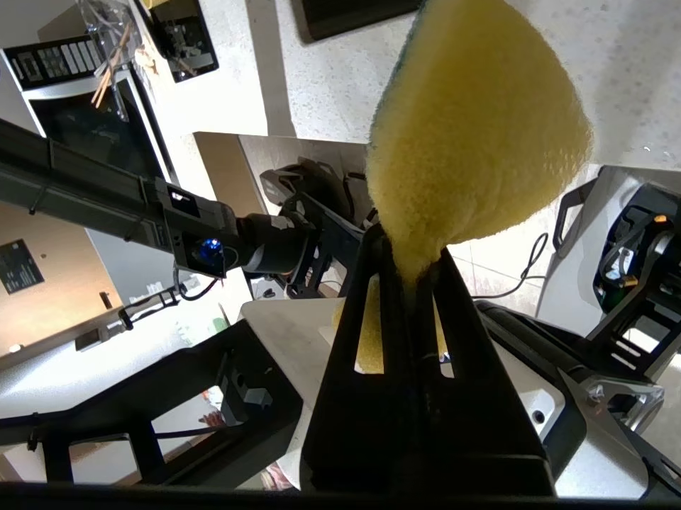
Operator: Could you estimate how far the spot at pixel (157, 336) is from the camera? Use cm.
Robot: approx. 342.2 cm
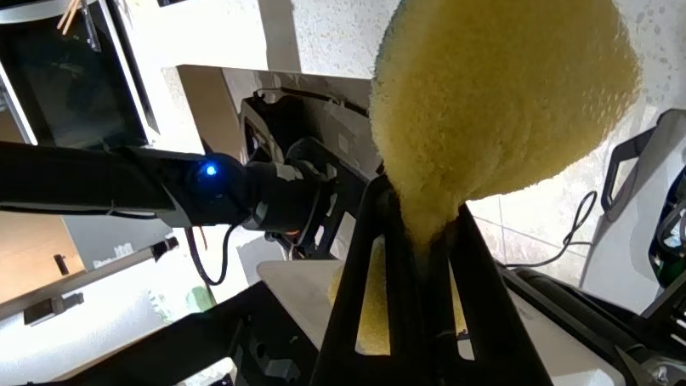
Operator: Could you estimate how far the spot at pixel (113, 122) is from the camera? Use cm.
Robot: approx. 145.8 cm
